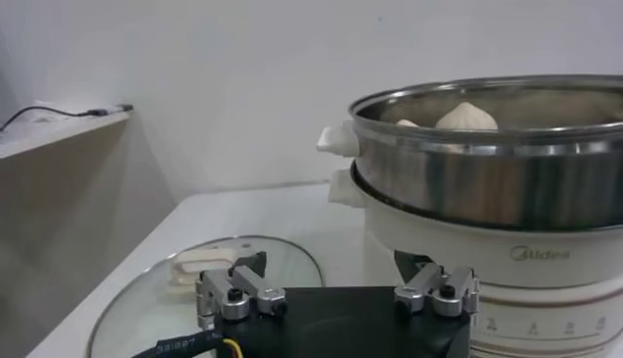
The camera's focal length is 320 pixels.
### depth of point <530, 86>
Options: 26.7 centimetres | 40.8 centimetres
40.8 centimetres

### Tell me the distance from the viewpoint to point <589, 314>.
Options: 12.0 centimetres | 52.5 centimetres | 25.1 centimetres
25.1 centimetres

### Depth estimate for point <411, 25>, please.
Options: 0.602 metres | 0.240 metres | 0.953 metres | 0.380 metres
0.602 metres

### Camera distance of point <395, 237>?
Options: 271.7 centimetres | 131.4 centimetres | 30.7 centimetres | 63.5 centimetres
30.7 centimetres

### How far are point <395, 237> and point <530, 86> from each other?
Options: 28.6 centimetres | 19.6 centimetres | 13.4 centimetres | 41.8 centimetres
28.6 centimetres

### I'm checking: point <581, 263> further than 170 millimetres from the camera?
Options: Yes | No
Yes

